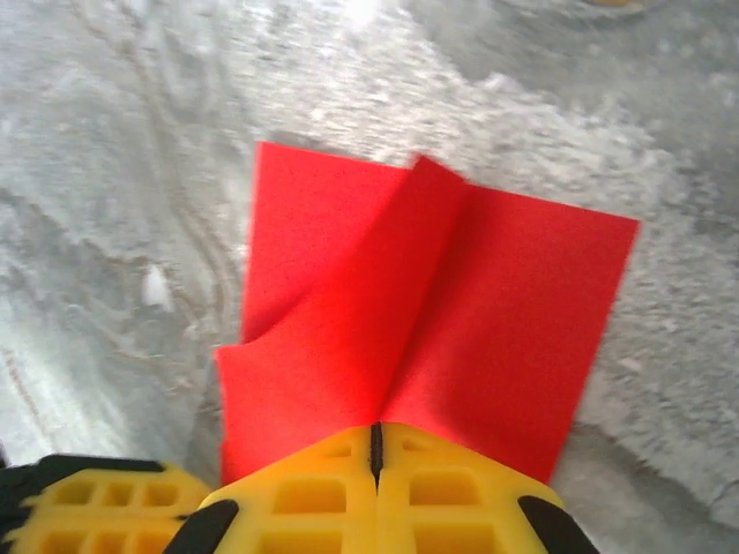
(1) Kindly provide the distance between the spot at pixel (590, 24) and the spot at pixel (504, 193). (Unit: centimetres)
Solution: 3.1
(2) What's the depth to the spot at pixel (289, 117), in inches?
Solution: 4.8
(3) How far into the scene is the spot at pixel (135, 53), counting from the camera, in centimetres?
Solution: 16.6
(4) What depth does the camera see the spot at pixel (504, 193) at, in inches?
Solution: 3.5
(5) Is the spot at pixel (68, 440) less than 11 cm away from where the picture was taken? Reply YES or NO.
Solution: NO
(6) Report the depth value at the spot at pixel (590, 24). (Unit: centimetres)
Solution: 7.7
